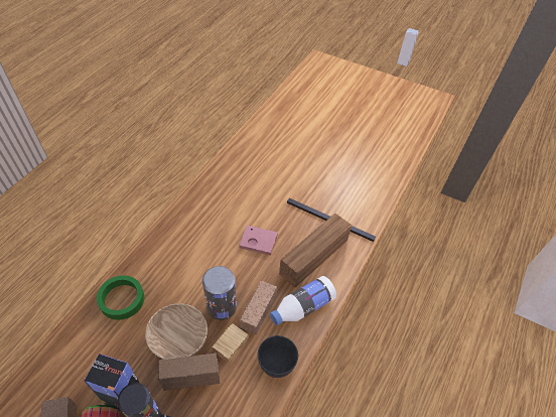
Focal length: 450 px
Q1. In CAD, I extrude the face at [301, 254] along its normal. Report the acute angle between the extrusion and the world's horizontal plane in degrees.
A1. approximately 90 degrees

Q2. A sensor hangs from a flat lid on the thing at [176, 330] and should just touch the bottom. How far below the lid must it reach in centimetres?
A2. approximately 3 cm

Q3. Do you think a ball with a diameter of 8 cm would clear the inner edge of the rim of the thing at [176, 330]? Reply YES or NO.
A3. YES

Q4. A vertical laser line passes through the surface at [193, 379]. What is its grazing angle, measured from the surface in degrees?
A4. approximately 2 degrees

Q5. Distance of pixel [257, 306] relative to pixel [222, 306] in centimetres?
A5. approximately 8 cm

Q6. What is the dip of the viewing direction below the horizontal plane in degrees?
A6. approximately 50 degrees

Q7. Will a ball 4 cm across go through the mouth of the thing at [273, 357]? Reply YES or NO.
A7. YES

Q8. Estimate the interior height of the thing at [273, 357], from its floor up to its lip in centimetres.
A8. approximately 3 cm

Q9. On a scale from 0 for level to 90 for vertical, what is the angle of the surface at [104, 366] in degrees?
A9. approximately 0 degrees

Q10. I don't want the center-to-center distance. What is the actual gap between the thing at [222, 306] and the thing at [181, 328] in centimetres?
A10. approximately 2 cm

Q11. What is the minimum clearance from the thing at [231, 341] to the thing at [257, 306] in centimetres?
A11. approximately 1 cm

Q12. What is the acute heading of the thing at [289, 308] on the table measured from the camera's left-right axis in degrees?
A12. approximately 34 degrees

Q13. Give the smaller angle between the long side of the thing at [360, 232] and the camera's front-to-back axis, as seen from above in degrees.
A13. approximately 64 degrees

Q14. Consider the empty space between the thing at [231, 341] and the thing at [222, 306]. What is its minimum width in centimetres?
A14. approximately 2 cm

